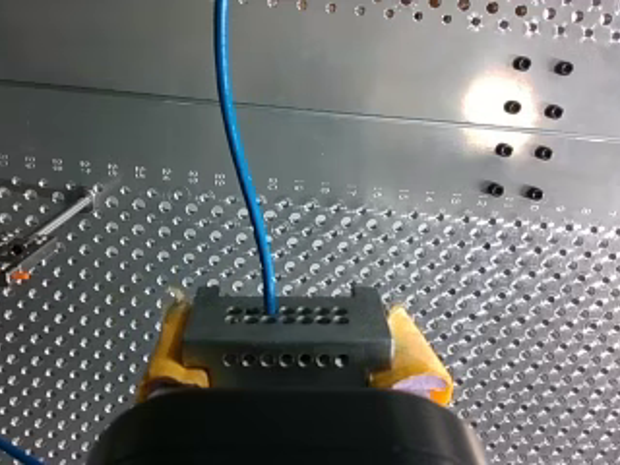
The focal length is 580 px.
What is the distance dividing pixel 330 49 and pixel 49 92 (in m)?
0.202

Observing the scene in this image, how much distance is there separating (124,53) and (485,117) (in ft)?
0.857

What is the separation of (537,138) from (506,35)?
7.8 centimetres

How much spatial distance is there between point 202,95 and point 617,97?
298 millimetres

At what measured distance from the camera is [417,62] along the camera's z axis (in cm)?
42.1

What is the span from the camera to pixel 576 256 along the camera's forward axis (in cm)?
47.1

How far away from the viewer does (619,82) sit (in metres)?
0.434

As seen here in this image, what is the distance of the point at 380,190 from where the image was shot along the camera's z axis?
44.6 cm

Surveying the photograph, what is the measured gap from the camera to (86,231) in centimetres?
44.1

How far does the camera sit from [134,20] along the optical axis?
0.401 m

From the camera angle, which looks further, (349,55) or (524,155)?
(524,155)

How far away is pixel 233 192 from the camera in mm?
439

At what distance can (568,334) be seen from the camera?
1.607 feet

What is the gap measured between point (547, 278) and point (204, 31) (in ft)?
1.055

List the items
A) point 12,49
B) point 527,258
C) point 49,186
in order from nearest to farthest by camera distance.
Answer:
1. point 12,49
2. point 49,186
3. point 527,258

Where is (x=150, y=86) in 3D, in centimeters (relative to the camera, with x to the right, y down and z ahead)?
(-11.4, -10.4, 41.4)

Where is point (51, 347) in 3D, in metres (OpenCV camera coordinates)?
(-0.213, 0.095, 0.469)

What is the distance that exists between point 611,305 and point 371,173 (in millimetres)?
226

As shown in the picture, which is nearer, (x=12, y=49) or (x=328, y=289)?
(x=12, y=49)

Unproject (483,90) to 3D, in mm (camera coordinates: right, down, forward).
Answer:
(124, -102, 429)

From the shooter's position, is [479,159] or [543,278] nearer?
[479,159]

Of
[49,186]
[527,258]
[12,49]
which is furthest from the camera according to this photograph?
[527,258]

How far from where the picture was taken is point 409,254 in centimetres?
46.2
